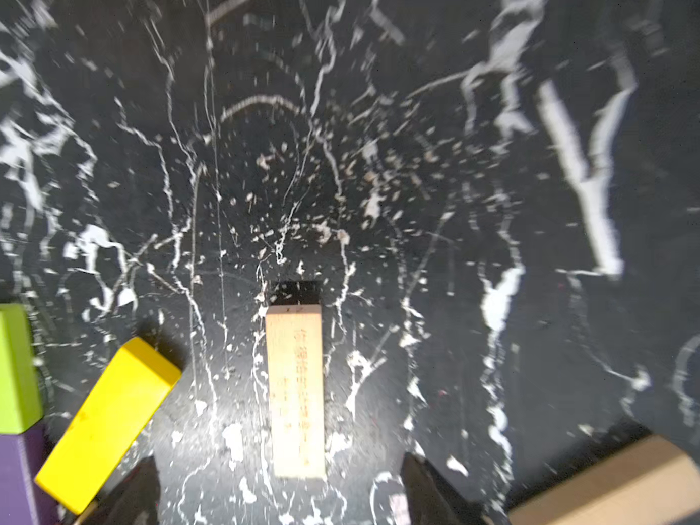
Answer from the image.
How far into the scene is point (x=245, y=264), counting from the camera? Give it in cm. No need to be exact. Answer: 15 cm.
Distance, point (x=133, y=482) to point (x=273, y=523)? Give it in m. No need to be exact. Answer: 0.13 m.
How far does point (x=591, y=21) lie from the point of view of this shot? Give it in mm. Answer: 152 mm.
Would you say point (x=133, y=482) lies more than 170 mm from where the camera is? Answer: No.
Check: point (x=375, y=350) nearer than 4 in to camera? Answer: No.
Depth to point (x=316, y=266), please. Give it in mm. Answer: 153 mm.
